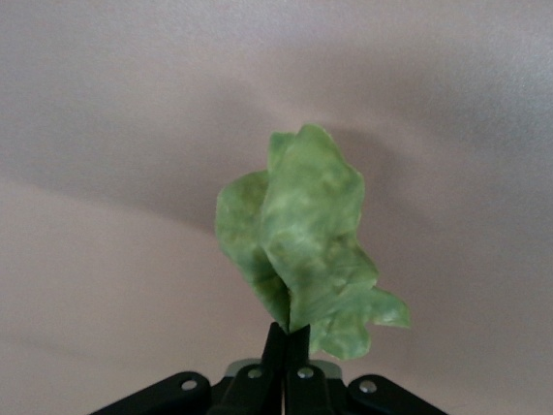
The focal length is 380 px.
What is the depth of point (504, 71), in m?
0.20
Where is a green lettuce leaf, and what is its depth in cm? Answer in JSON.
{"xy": [305, 229], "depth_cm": 12.9}
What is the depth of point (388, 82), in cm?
20.5
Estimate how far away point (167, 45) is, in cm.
20.0
